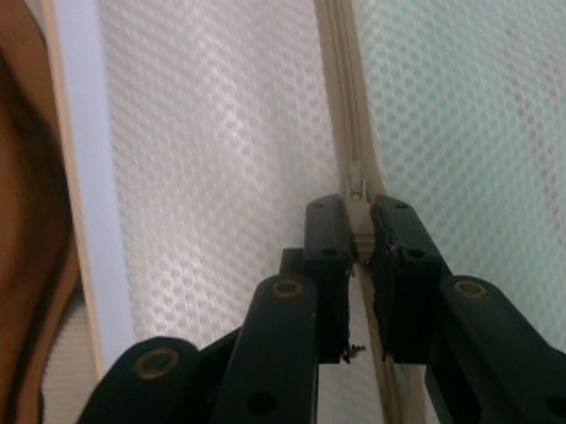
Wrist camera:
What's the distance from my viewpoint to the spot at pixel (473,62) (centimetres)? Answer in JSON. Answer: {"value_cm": 13.6}
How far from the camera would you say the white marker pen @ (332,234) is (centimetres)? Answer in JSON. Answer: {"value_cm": null}
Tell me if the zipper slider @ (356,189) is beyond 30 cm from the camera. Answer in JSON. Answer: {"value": false}
